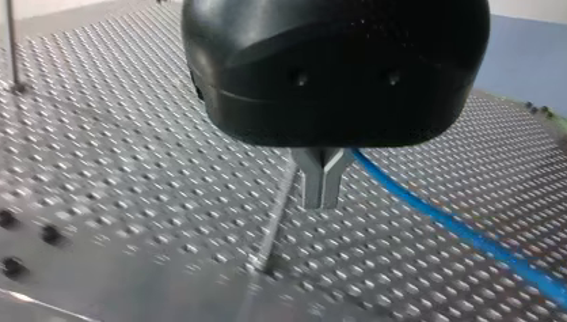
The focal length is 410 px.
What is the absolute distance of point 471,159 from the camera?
502mm

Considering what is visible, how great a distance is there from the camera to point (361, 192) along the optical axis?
1.236 feet

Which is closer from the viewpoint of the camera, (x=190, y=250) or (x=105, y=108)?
(x=190, y=250)

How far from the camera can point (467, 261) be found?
0.326 meters

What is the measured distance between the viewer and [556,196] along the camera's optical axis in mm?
469

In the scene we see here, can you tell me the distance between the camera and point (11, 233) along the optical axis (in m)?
0.244

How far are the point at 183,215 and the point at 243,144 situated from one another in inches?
4.95

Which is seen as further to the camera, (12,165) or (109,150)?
(109,150)

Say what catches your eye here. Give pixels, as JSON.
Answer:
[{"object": "cable", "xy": [464, 234]}]

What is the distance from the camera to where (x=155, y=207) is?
0.963 ft

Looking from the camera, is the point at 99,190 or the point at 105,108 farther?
the point at 105,108

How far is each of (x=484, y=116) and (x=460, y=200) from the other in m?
0.324

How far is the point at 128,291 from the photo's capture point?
228 mm

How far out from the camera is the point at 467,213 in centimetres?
38.8

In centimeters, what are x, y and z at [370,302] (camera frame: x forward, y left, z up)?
(26.2, -5.6, -9.0)

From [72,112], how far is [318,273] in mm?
268

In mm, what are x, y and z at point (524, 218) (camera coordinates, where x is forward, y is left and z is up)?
(407, -238, -56)

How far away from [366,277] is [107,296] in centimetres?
16.3
